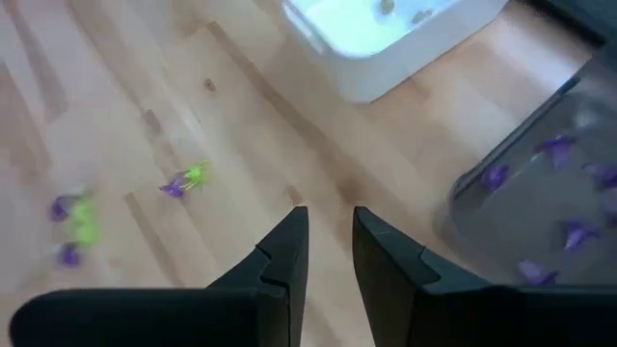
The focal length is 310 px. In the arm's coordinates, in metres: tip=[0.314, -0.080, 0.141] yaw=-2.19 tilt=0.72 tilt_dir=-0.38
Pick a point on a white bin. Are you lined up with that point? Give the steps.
White bin: at (408, 38)
Spot straight below the gripper: (358, 256)
Error right in the image ≈ 0.044 m
Error up in the image ≈ 0.136 m
Image right, in the arm's axes = (cos(yaw), sin(yaw)) = (cos(-2.19), sin(-2.19)) = (-0.580, -0.814)
Image up, in the arm's axes = (-sin(yaw), cos(yaw)) = (0.814, -0.580)
Move = error right × image right + error up × image up = 0.044 × (-0.580, -0.814) + 0.136 × (0.814, -0.580) = (0.085, -0.115) m
Target = tip + move = (0.314, -0.080) + (0.085, -0.115) = (0.399, -0.195) m
Length of the move = √(0.085² + (-0.115)²) = 0.143 m
Lined up (within 0.02 m)? 0.143 ≥ 0.02, so no
